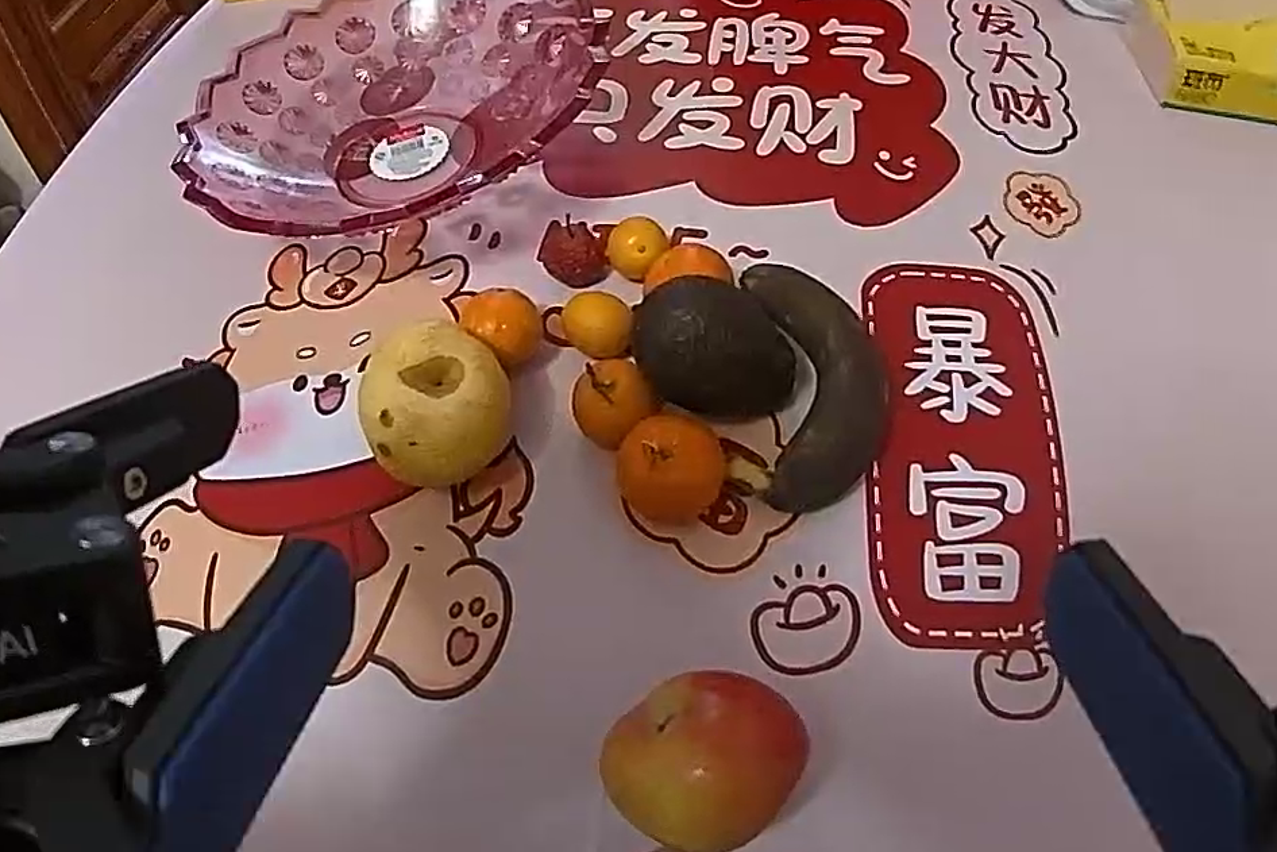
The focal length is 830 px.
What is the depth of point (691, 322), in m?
0.340
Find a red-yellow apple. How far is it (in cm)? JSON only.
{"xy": [705, 781], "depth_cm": 22.6}
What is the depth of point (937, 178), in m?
0.483
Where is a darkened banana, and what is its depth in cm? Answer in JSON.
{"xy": [833, 403], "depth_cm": 35.0}
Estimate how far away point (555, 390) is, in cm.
39.0
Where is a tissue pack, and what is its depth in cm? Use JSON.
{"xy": [1225, 45], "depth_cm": 50.0}
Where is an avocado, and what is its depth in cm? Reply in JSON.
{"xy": [712, 351], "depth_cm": 33.9}
